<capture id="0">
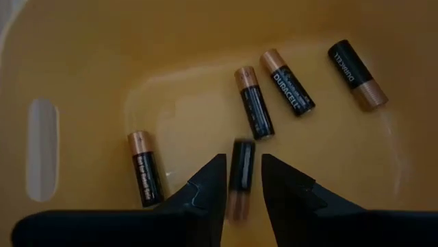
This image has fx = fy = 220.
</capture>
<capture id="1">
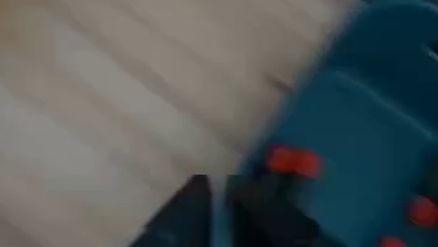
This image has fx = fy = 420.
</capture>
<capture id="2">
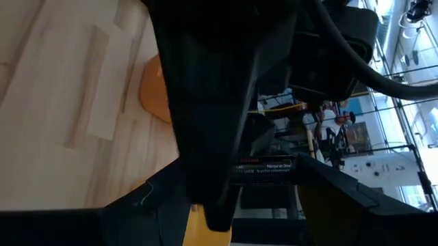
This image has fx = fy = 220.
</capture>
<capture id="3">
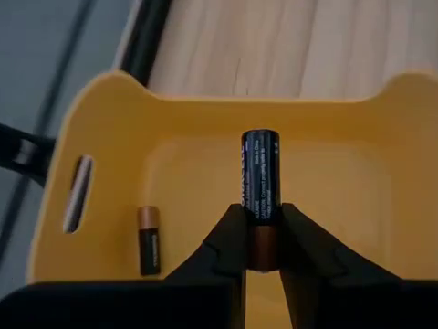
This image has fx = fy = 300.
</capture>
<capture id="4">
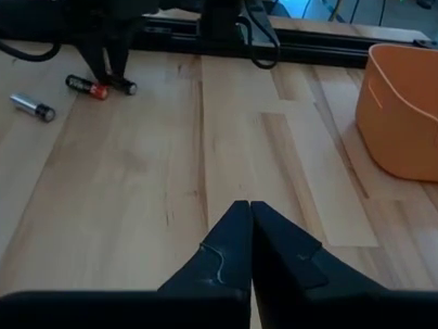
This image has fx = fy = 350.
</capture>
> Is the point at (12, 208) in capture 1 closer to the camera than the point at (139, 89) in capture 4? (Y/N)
Y
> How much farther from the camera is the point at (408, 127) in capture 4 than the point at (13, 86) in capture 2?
2.2 inches
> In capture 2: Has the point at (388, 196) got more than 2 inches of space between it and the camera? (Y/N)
Y
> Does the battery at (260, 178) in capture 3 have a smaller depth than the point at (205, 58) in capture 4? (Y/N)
Y
